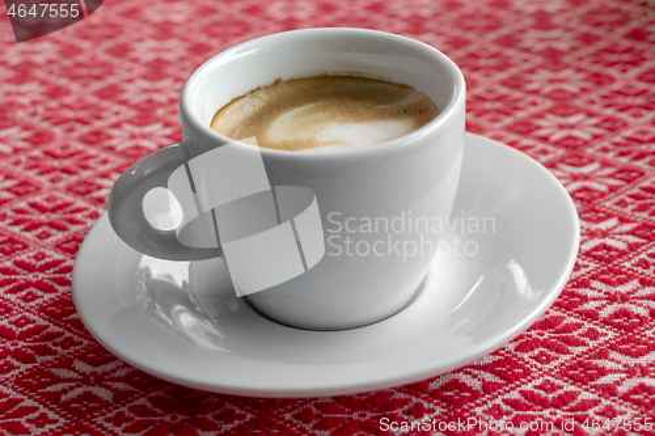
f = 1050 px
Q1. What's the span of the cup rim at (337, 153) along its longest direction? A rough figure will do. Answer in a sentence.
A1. The estimated length of the cup rim at (337, 153) is 79 mm.

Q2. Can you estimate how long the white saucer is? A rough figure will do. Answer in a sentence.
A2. The maximum extent of the white saucer is roughly 136 mm.

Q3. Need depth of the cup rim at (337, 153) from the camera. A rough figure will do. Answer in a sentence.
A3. The z-distance from the camera to the cup rim at (337, 153) is 272 mm.

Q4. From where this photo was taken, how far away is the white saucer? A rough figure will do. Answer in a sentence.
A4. From the viewpoint of this photo, the white saucer is 282 mm away.

